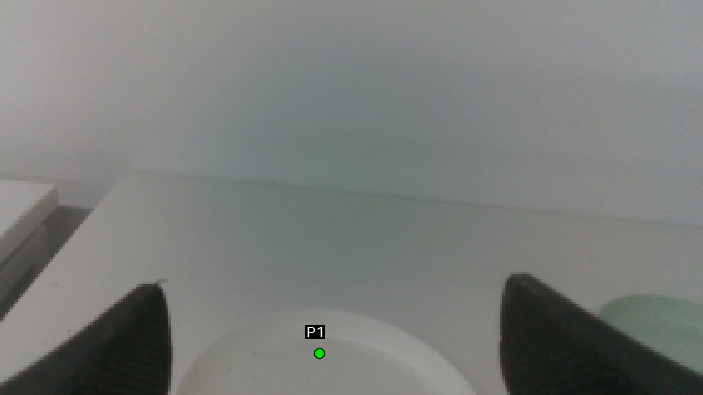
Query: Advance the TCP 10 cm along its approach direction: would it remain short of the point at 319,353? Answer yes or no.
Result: Yes
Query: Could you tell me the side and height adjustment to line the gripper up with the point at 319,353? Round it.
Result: Left 0 cm / down 19 cm
